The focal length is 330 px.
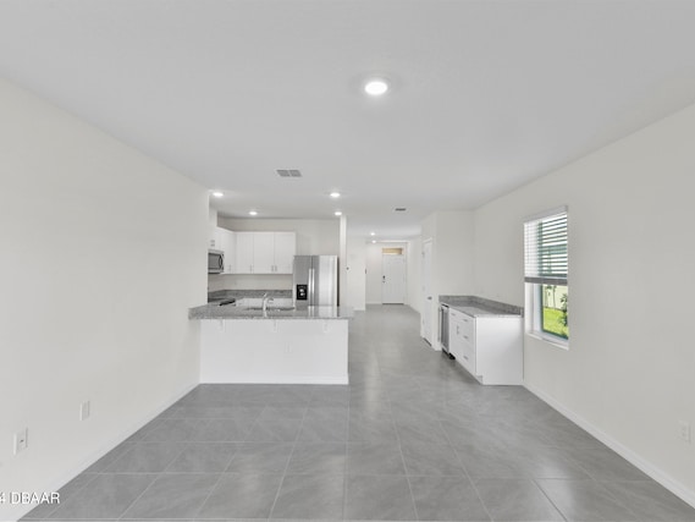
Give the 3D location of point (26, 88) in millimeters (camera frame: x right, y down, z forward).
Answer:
(-1923, -1033, 2021)

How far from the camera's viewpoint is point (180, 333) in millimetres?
3838

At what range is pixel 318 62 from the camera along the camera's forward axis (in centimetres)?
170

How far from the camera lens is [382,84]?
187cm

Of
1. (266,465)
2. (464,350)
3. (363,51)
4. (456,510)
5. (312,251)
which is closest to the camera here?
(363,51)

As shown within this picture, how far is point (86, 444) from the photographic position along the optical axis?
248 cm

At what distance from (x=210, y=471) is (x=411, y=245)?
10.7 metres

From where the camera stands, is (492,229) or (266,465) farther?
(492,229)

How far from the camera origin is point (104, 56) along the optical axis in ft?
5.52

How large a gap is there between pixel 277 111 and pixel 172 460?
269 centimetres

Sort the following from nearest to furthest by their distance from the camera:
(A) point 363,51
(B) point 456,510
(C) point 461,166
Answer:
(A) point 363,51
(B) point 456,510
(C) point 461,166

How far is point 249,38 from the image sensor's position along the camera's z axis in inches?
59.9

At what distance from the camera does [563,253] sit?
3406 mm

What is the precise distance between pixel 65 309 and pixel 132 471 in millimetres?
1256

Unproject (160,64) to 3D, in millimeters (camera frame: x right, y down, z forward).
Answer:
(-962, -1016, 1730)

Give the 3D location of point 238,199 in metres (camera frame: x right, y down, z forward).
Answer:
(-1.64, -0.93, 5.06)

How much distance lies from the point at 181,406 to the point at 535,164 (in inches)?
176

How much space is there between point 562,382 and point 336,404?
2.38 meters

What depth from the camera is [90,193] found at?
253 centimetres

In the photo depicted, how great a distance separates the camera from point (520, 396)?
3.89m

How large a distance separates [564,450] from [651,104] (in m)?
2.62

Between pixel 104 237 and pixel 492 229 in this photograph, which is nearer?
pixel 104 237

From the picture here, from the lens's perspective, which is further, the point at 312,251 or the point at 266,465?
the point at 312,251
